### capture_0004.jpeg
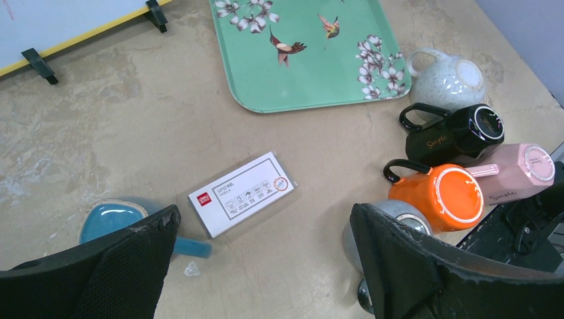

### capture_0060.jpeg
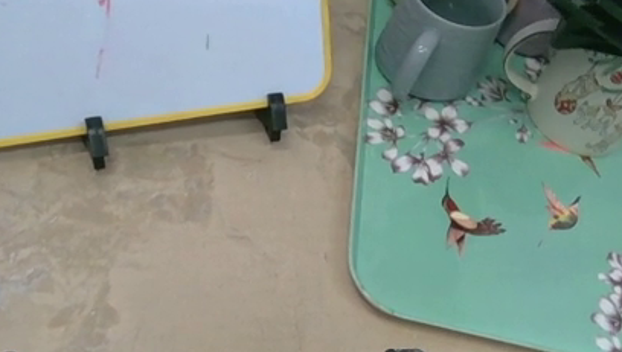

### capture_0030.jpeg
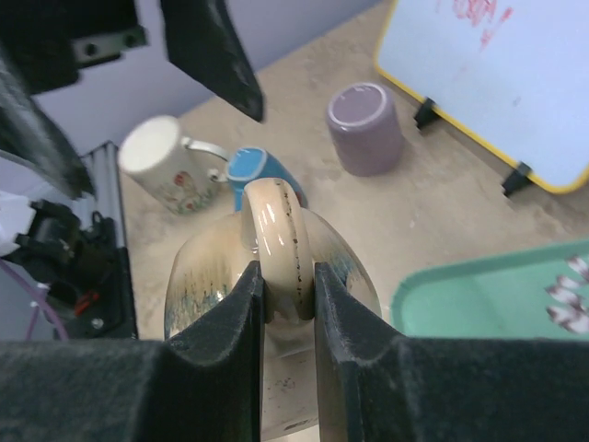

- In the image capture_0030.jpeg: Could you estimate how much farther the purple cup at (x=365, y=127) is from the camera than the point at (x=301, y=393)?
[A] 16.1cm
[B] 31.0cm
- [B] 31.0cm
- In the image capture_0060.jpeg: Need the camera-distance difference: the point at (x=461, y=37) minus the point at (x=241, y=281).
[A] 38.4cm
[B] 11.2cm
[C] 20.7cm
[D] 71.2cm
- [B] 11.2cm
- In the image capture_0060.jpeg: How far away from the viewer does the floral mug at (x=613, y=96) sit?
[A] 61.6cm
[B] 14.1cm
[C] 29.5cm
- [A] 61.6cm
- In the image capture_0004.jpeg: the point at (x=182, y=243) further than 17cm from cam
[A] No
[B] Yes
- [B] Yes
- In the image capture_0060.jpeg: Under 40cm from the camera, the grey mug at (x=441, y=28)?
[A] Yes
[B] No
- [B] No
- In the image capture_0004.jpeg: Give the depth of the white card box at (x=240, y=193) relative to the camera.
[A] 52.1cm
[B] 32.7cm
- [B] 32.7cm
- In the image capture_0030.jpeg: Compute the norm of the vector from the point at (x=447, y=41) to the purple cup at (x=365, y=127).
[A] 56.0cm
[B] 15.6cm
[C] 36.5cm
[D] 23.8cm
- [B] 15.6cm
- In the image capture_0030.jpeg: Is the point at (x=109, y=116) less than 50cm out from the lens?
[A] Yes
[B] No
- [B] No
